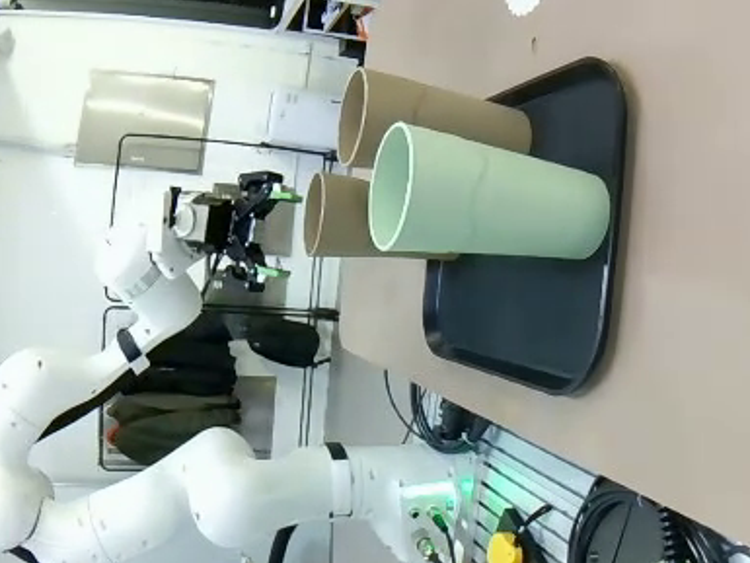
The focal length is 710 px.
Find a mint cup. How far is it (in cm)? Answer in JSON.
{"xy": [450, 193], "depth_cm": 43.4}
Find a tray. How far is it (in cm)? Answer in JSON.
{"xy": [523, 320], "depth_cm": 61.1}
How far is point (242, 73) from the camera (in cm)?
406.6
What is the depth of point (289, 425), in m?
4.519
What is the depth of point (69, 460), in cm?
401.2
